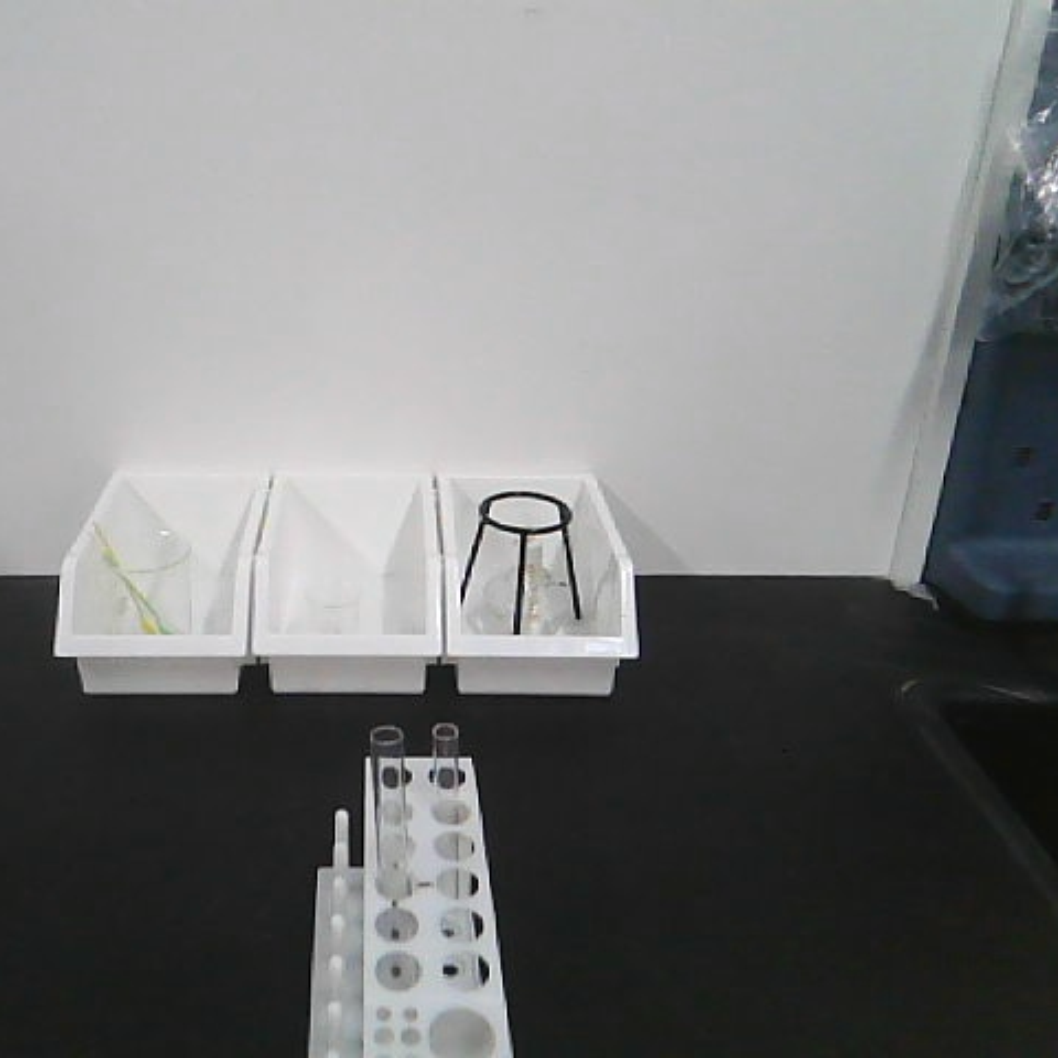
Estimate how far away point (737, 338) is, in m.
1.028
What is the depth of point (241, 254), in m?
0.998
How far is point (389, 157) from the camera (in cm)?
96.0
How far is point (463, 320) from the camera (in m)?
1.018
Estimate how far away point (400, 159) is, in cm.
96.0
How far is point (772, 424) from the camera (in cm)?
106.5
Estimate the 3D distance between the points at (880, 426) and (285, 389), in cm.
58.6
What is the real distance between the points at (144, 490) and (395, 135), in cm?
41.3
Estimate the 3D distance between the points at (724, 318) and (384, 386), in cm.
32.6
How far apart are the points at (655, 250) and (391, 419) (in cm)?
29.2
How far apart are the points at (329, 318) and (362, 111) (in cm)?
18.5
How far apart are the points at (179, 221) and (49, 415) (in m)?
0.232
